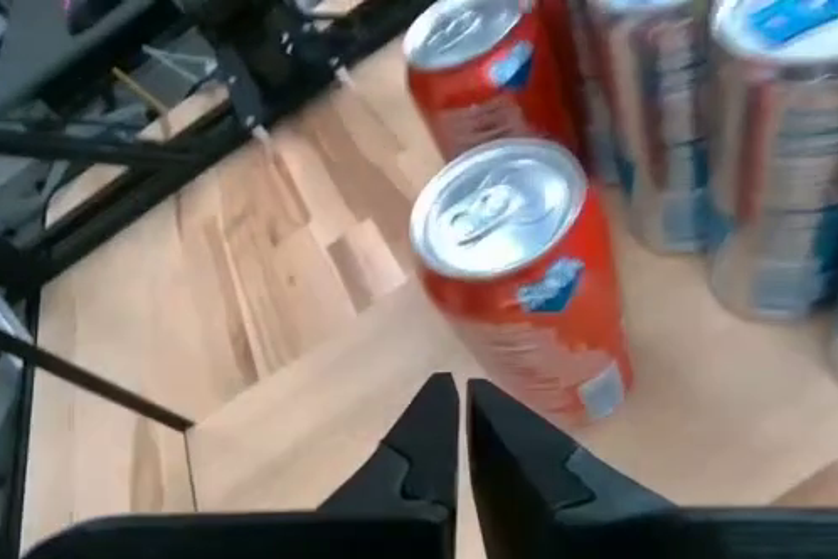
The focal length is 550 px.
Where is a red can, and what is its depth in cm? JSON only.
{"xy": [483, 73], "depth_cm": 21.3}
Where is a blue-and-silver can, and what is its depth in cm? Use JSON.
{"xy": [648, 32], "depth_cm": 17.5}
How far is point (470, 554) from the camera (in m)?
0.24
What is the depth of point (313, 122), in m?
0.56
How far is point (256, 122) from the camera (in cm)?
56.5
